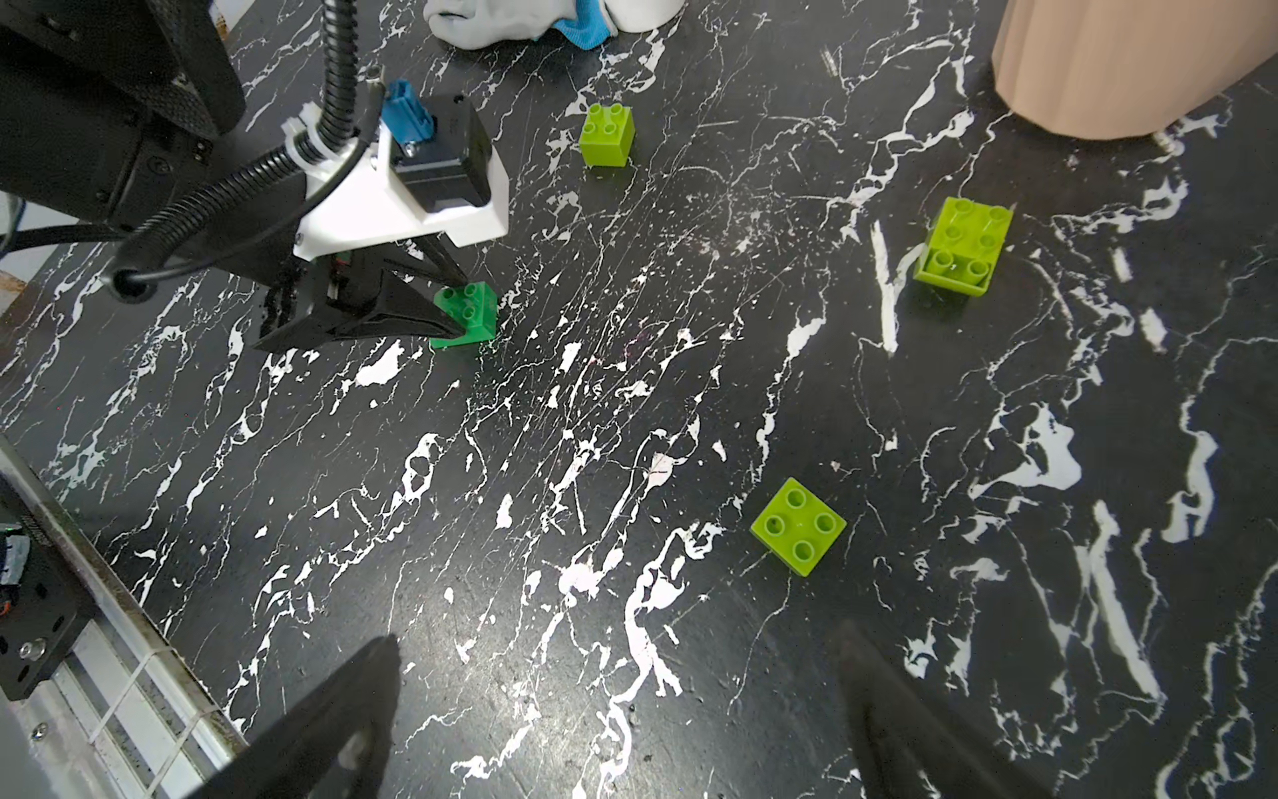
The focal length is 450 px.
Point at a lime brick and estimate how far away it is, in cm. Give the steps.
Pixel: (799, 526)
Opposite edges: (776, 554), (820, 500)
Size in the image = √((820 − 776)² + (554 − 500)²) = 70 px
Real size ≈ 3.2 cm
Distance from the camera = focal length × real size / size in the image = 450 × 3.2 / 70 = 20.6 cm
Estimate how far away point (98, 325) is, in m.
0.427
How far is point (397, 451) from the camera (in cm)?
30.5
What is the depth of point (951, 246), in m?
0.238
